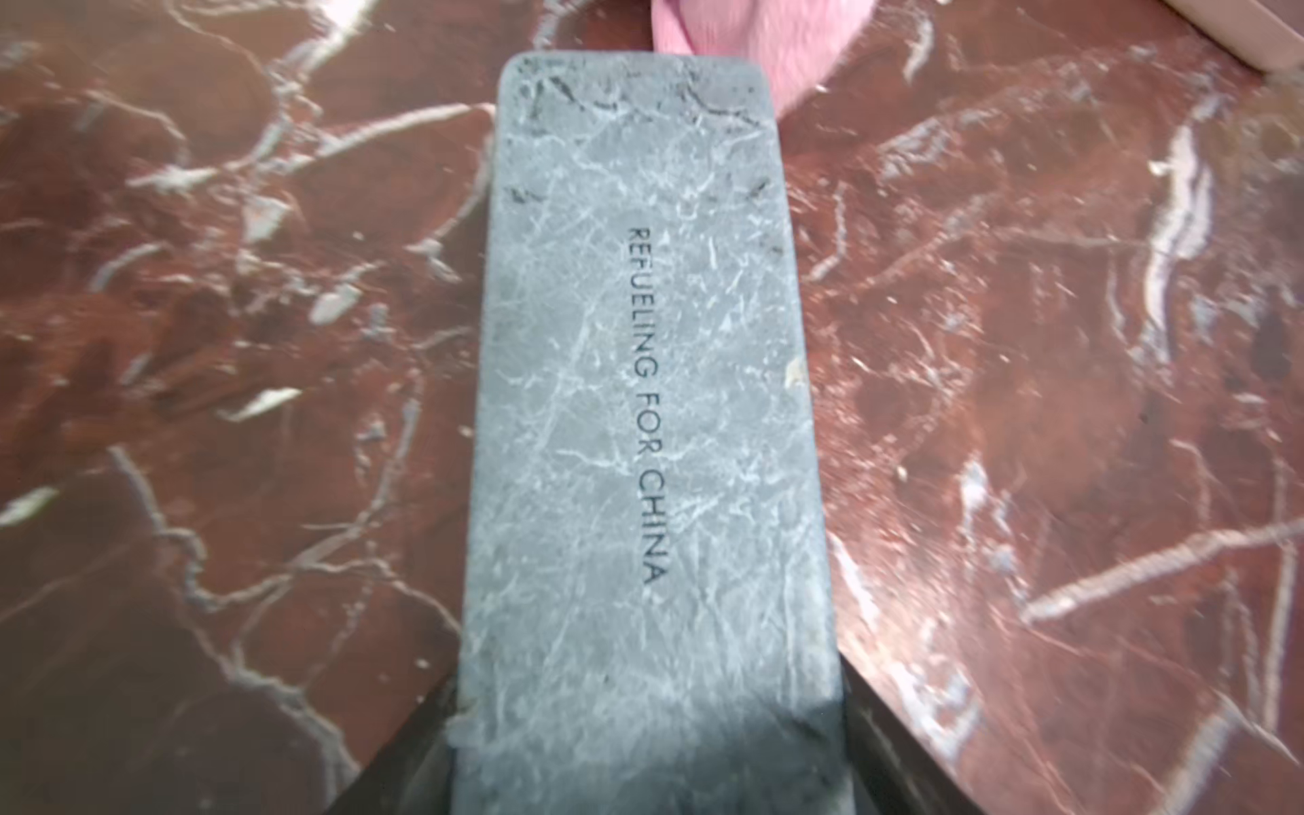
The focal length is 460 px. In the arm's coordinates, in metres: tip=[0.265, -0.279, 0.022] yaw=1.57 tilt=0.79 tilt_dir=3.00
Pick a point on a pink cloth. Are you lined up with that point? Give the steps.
Pink cloth: at (808, 49)
Where the gripper would land, going straight down: (651, 663)
Offset right in the picture ≈ 0.045 m
Offset up in the picture ≈ 0.153 m
Picture right, in the arm's axes = (cos(yaw), sin(yaw)) = (cos(1.57), sin(1.57)) = (0.001, 1.000)
Picture up, in the arm's axes = (-sin(yaw), cos(yaw)) = (-1.000, 0.001)
Move = offset right × picture right + offset up × picture up = 0.045 × (0.001, 1.000) + 0.153 × (-1.000, 0.001) = (-0.153, 0.045) m
Goal = tip + move = (0.265, -0.279) + (-0.153, 0.045) = (0.112, -0.234) m
Distance to move = √((-0.153)² + 0.045²) = 0.159 m
Lined up (within 0.02 m)? 0.159 ≥ 0.02, so no
